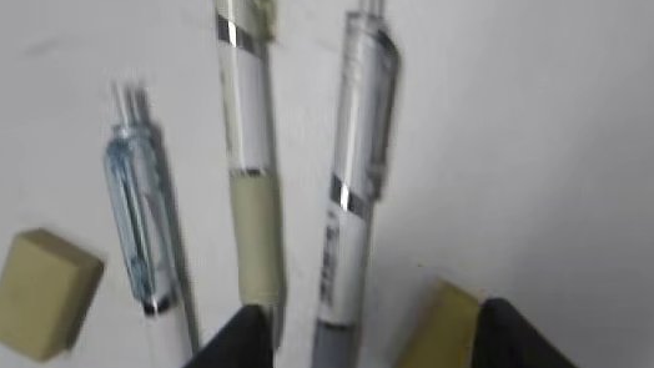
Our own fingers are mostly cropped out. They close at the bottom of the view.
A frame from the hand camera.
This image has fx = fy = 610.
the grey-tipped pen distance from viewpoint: 16.7 centimeters
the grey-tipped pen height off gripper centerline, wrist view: up by 0.2 centimeters
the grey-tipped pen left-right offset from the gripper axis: left by 0.7 centimeters
